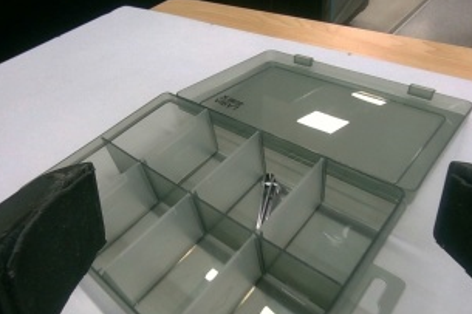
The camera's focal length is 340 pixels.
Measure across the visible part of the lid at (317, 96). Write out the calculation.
Physical span ~ 20.0 cm
Edge pixels: (238, 63), (443, 148)
Span in pixels = sqrt((443 - 238)**2 + (148 - 63)**2) = 222 px
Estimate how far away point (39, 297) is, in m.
0.064
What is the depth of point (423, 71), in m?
0.314
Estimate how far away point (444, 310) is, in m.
0.172
